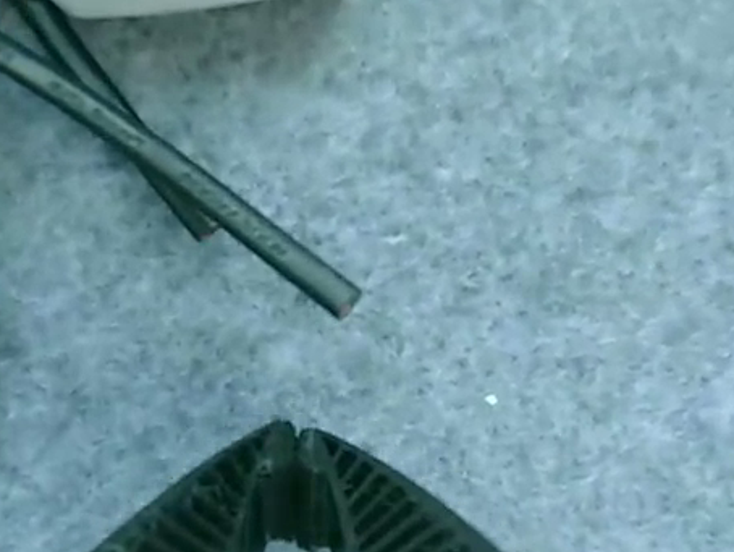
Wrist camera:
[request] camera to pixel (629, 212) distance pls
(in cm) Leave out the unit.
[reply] 13.3
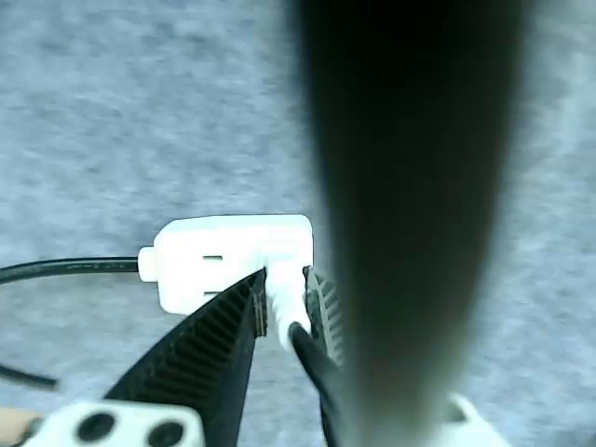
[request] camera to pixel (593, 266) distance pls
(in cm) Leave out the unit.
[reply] 15.8
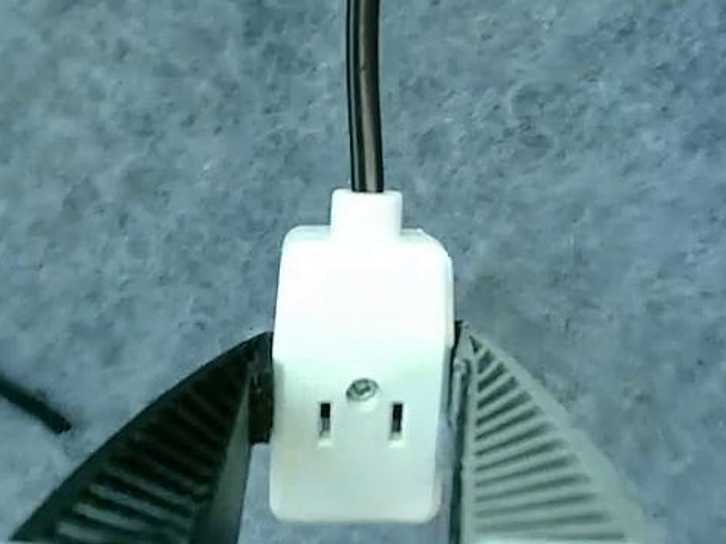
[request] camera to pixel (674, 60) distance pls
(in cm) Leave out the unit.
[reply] 14.5
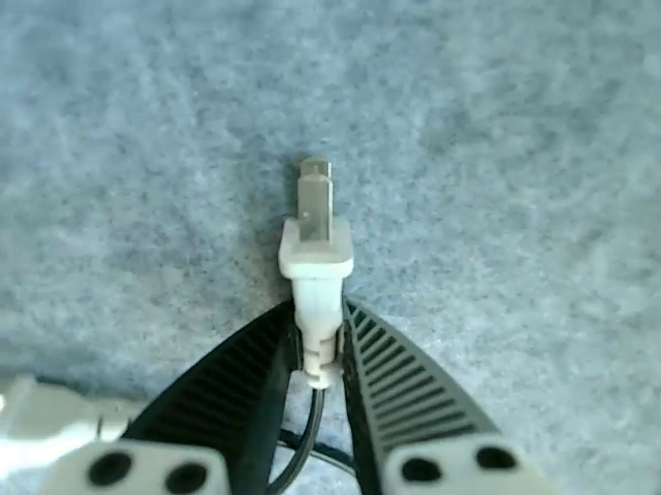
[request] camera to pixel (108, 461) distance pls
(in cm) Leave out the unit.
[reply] 7.6
